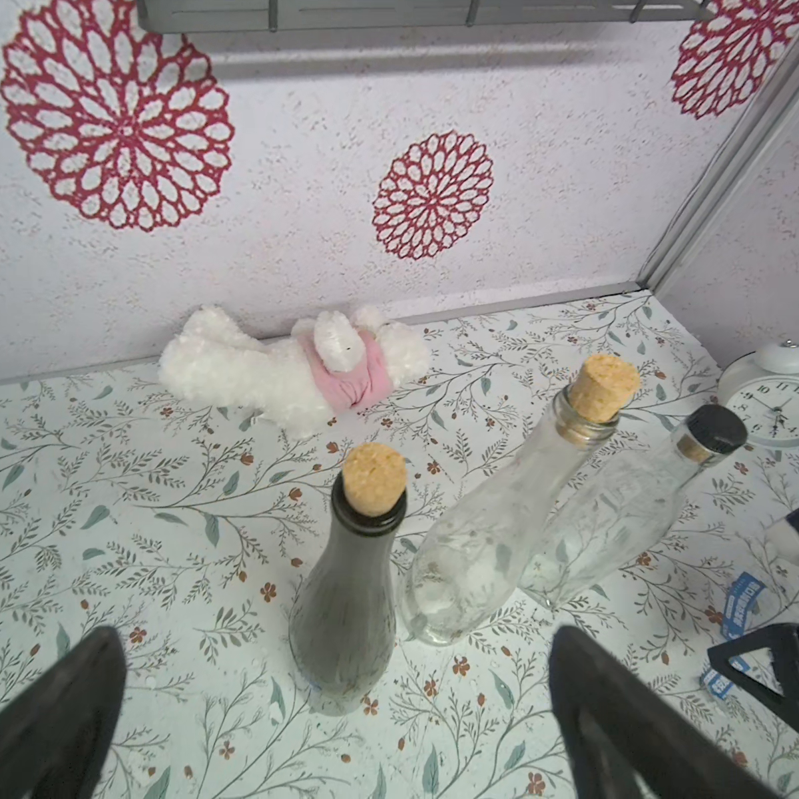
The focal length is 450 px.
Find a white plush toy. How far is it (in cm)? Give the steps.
Position in the image: (340, 364)
Opposite edges: (159, 370), (425, 372)
Size in pixels = sqrt((425 - 159)^2 + (372 - 370)^2) = 266 px
Real size ≈ 29.4 cm
Distance = focal length * real size / size in pixels = 450 * 29.4 / 266 = 49.7 cm
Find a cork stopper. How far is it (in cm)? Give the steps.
Position in the image: (606, 384)
Opposite edges: (586, 418), (621, 359)
Size in pixels = sqrt((621 - 586)^2 + (418 - 359)^2) = 69 px
Real size ≈ 2.8 cm
Distance = focal length * real size / size in pixels = 450 * 2.8 / 69 = 18.3 cm
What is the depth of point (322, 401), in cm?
50.1
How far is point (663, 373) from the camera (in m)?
0.654
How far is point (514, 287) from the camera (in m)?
0.759
